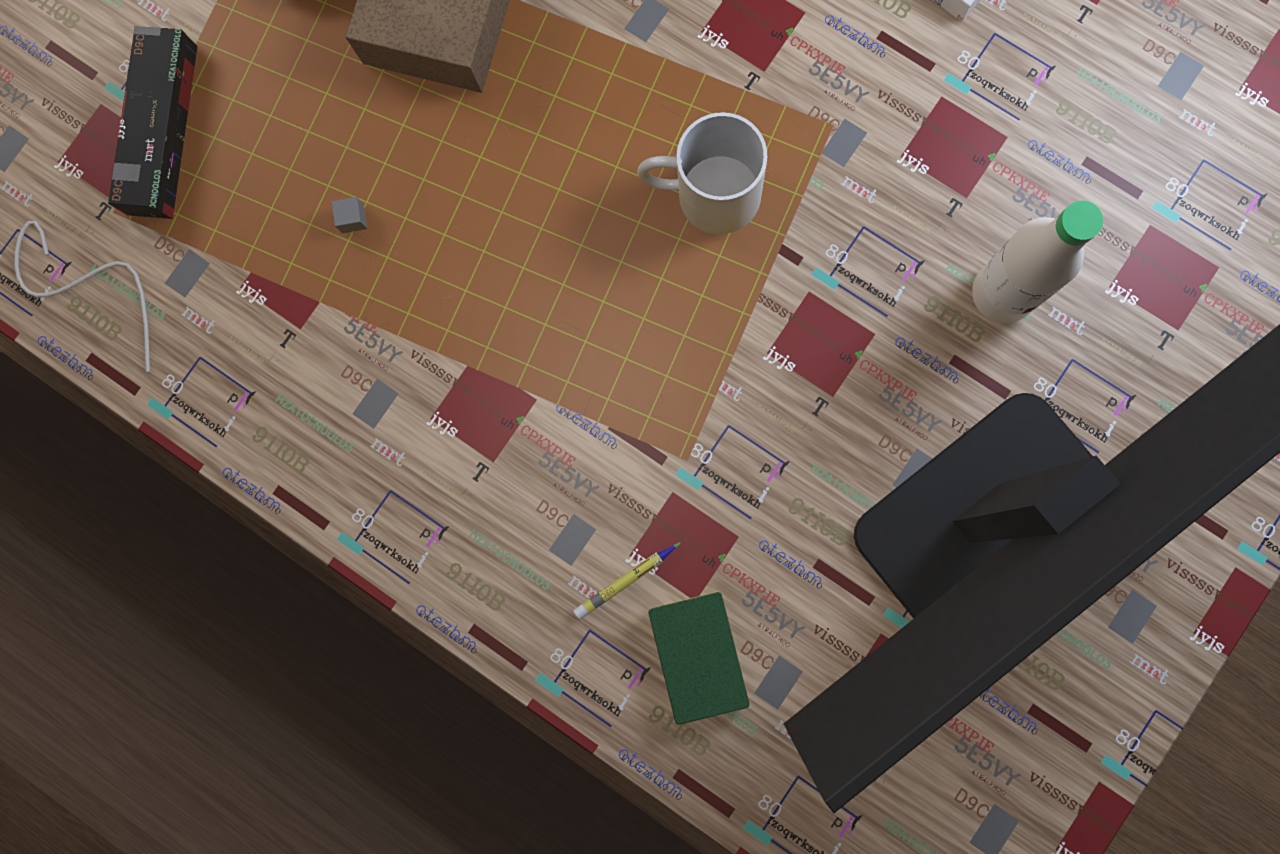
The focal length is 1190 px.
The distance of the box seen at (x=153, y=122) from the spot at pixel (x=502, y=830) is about 0.84 m.
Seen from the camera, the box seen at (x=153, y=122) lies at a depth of 1.14 m.
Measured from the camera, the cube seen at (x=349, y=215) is 1.13 m away.
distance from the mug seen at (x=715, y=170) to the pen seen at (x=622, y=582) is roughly 0.40 m
